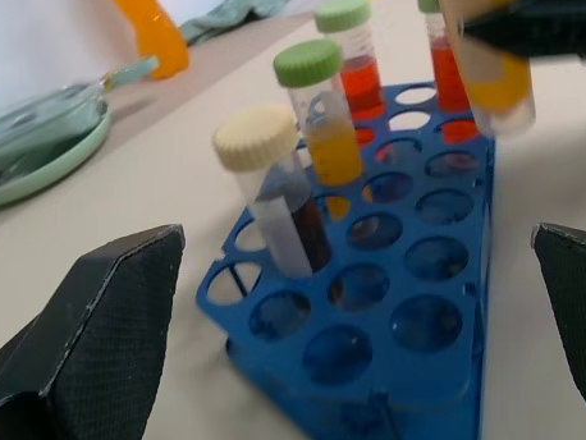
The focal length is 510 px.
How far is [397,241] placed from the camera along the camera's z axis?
226mm

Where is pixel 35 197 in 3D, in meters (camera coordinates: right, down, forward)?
(-0.268, -0.024, 0.535)

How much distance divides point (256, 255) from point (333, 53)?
0.104 metres

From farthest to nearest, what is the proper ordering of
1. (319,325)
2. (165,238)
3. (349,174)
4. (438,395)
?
(349,174)
(319,325)
(438,395)
(165,238)

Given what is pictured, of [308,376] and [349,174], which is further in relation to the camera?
[349,174]

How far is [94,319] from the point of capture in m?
0.067

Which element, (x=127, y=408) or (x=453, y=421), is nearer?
(x=127, y=408)

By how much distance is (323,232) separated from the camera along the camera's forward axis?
224mm

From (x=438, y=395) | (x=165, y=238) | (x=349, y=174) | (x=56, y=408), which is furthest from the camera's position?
(x=349, y=174)

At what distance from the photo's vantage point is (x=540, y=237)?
10.0cm

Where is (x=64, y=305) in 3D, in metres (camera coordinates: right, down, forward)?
(-0.030, 0.011, 0.069)

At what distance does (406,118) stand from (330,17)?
8.7 centimetres

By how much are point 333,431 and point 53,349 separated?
167mm

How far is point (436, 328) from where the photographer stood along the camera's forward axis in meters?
0.197

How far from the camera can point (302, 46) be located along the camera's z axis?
10.13 inches

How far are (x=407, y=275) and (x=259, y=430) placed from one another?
10.0cm

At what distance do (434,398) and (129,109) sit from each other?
586 mm

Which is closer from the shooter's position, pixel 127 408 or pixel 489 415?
pixel 127 408

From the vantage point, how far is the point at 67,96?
1.981ft

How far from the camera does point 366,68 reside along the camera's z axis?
1.034ft

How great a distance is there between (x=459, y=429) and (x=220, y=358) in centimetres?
12.7

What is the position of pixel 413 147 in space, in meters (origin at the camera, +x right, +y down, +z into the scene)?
(0.070, -0.042, 0.292)

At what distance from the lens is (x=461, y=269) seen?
21.3 centimetres
